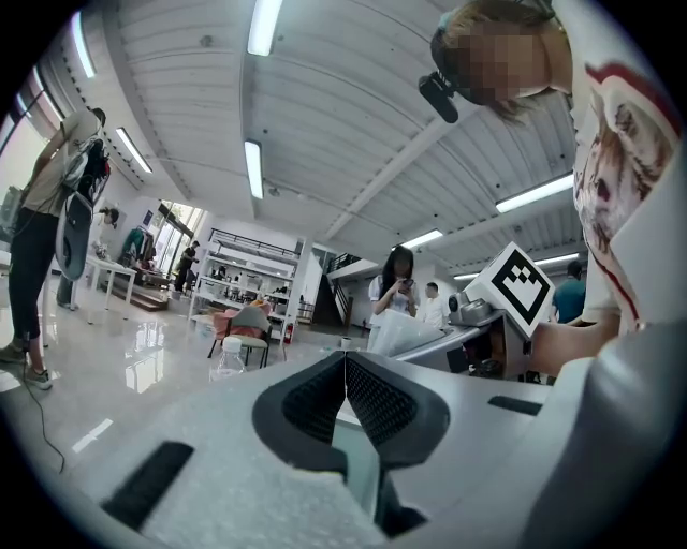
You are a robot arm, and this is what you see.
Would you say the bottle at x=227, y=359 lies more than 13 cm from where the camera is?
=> yes
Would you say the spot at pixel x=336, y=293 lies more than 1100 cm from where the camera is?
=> no
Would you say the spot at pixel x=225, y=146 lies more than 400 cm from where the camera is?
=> no
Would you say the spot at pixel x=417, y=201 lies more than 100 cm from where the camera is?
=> yes
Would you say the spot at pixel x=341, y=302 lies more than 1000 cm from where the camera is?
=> no
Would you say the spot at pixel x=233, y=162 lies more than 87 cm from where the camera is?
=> yes
